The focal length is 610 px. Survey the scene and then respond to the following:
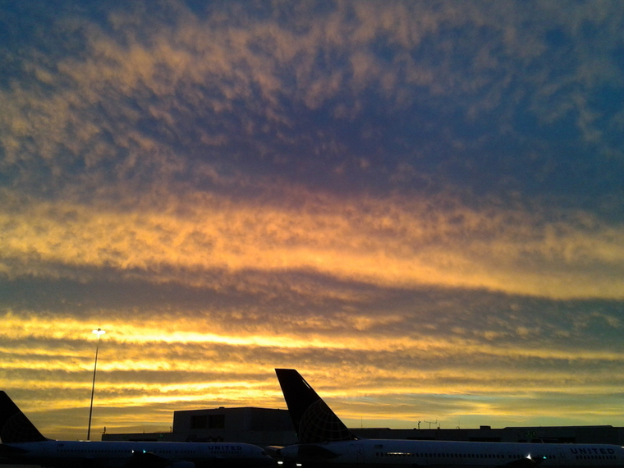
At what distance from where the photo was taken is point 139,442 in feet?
218

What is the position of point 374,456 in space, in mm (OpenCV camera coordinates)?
(4762, 16939, 46488)

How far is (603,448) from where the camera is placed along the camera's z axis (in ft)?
185

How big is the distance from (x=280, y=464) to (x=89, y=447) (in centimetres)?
2306

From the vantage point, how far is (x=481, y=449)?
51084 mm

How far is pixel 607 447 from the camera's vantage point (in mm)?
56757

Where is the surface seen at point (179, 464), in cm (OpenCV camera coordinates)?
(-1355, 2346, 6194)

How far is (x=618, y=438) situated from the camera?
262 ft

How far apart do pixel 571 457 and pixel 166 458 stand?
130ft

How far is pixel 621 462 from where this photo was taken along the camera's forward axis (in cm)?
5591

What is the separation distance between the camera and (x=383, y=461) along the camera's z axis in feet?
153

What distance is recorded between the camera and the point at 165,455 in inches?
2507

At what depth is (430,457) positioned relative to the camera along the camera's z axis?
48648 millimetres

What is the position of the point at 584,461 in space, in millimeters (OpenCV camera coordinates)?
(24346, 20292, 55051)
